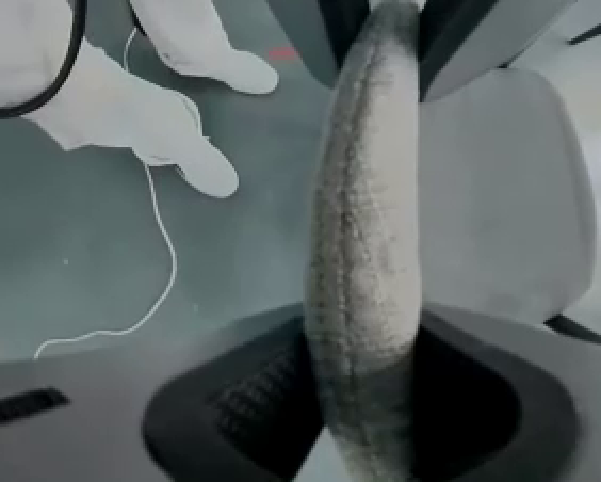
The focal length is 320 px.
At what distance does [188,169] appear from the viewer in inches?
29.78

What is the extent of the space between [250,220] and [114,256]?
1.202 ft

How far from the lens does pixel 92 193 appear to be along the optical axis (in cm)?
80.8

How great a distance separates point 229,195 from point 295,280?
270mm

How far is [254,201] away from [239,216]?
2.07 inches

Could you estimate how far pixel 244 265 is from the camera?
841mm

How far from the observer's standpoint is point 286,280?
2.784 ft

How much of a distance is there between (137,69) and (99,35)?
194mm

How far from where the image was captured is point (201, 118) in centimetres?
80.4

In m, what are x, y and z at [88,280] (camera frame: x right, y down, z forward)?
(-0.551, 0.126, 0.829)

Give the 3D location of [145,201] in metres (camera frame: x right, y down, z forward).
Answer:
(-0.395, -0.084, 0.817)

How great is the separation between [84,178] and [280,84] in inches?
22.87

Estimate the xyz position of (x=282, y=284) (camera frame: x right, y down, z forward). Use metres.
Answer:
(-0.046, 0.110, 0.849)

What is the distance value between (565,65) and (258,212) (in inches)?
50.51

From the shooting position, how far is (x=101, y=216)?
0.815 meters

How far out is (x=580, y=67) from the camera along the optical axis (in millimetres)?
857

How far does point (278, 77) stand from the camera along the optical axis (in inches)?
30.68

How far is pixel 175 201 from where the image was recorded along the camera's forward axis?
820 millimetres
